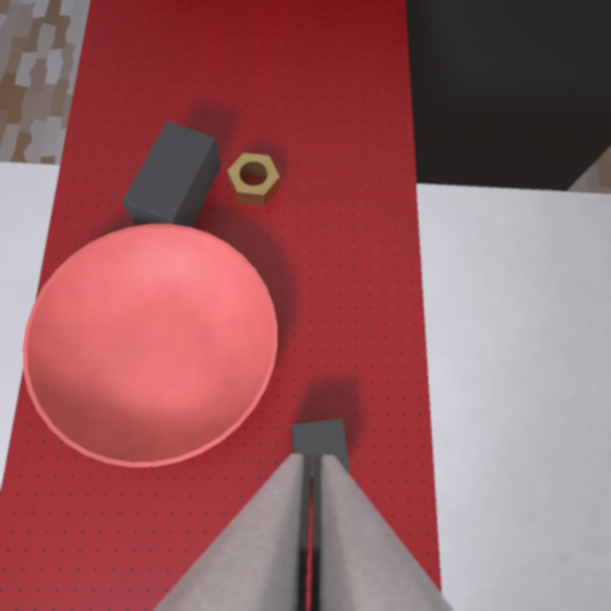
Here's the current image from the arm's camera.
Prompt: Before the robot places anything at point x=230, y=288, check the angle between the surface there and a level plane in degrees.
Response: Roughly 39 deg.

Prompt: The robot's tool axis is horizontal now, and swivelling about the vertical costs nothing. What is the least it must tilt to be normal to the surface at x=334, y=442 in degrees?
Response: Roughly 90 deg.

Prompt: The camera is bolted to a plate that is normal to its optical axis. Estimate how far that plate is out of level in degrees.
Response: Roughly 19 deg.

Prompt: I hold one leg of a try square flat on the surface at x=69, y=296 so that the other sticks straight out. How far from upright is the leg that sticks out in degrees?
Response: Roughly 47 deg.

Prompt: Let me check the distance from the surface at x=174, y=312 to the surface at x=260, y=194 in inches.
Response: Roughly 5in.

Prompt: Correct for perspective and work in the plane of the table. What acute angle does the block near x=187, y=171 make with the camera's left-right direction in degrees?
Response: Roughly 69 deg.

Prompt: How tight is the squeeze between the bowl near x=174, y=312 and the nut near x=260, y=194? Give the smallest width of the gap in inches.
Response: Roughly 2in.

